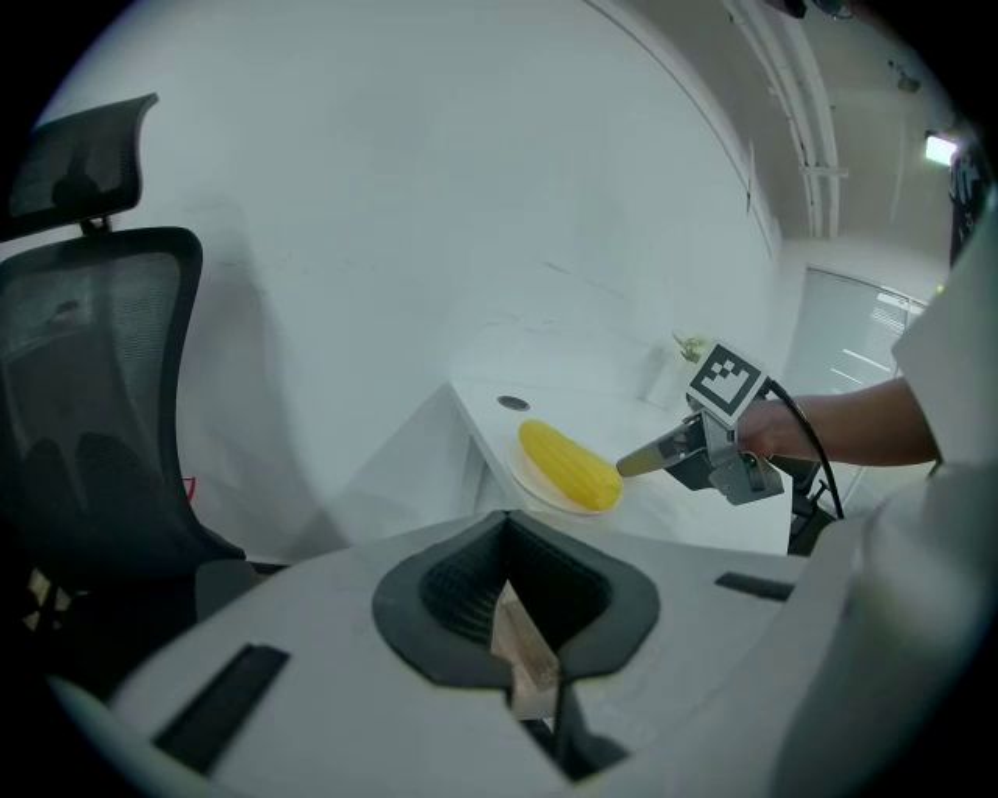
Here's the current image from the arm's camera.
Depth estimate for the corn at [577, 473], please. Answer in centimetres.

24.1 centimetres.

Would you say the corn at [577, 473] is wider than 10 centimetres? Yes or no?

No.

